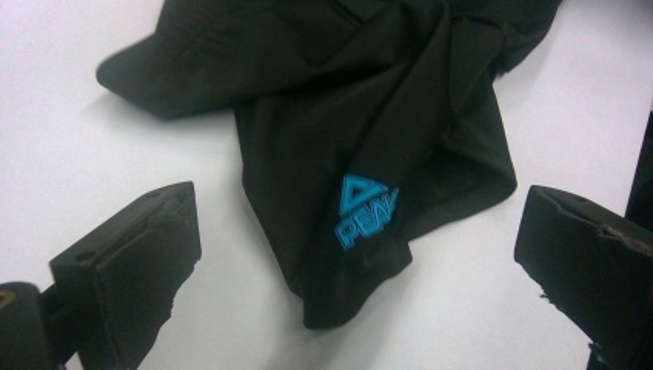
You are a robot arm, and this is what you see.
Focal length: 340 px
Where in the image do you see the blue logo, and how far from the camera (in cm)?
365,211, 13.4 cm
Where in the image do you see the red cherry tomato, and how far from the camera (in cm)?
No red cherry tomato in view
